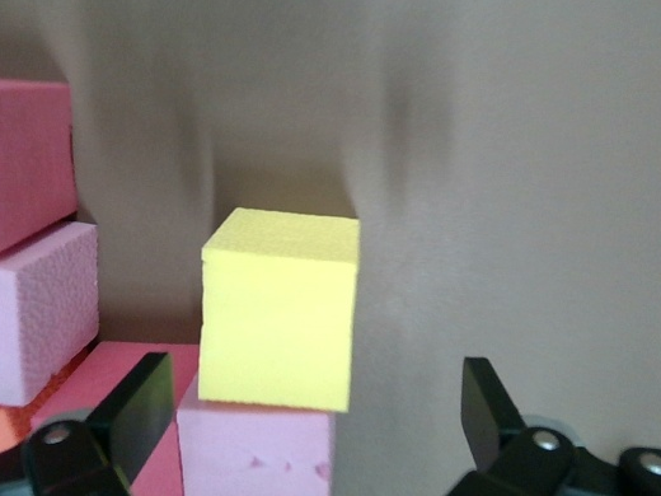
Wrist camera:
Which way would a fan aimed from the pink block located at column 5, row 130 at the yellow block located at column 279, row 279 push the air, right or left as seen by the camera?
=> right
Which direction, left or right, would the yellow block located at column 279, row 279 need to go to end up on the other side of the pink block located at column 5, row 130 as seen by the camera?
=> left
